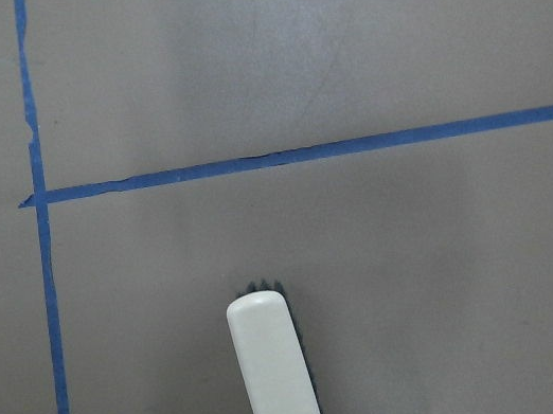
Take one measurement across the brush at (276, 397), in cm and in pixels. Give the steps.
True size ≈ 4.1 cm
Edges: (251, 405), (315, 386)
Size in pixels = sqrt((315 - 251)^2 + (405 - 386)^2) = 67 px
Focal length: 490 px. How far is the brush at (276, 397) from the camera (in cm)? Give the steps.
Distance from the camera = focal length * true size / size in pixels = 490 * 4.1 / 67 = 30.0 cm
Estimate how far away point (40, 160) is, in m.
0.385
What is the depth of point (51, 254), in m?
0.383
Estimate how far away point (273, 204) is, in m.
0.358
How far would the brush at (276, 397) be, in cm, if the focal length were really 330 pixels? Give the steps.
Distance from the camera = focal length * true size / size in pixels = 330 * 4.1 / 67 = 20.2 cm
